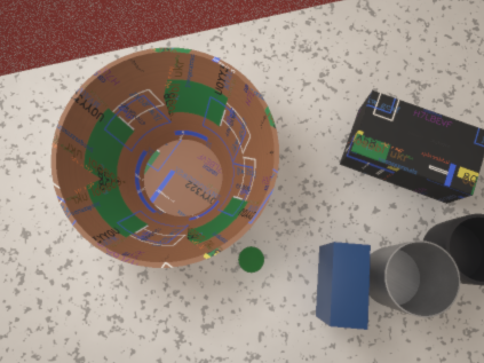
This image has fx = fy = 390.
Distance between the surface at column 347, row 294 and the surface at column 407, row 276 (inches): 4.2 inches
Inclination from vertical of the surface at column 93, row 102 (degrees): 25°
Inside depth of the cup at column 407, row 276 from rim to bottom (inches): 2.9 inches
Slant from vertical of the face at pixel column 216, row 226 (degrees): 28°
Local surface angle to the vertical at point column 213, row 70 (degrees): 23°
